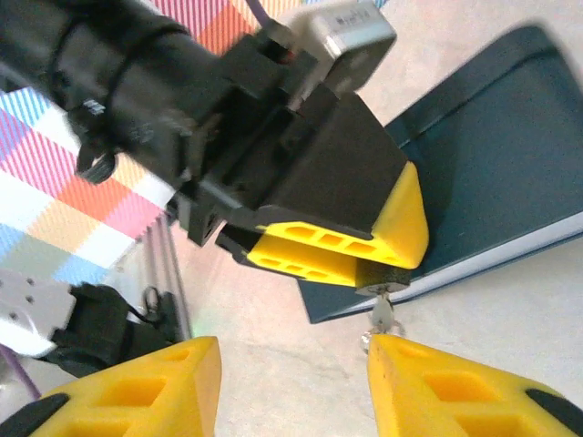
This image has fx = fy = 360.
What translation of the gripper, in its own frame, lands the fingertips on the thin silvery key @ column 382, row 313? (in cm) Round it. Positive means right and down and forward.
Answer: +4, +3, +5
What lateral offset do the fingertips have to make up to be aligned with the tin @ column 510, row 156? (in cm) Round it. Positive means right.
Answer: +8
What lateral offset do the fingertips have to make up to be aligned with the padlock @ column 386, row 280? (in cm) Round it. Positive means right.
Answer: +4
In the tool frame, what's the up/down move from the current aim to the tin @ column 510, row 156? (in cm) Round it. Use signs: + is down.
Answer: -3
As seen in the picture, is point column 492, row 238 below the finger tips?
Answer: no
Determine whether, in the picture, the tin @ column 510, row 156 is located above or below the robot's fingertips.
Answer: above
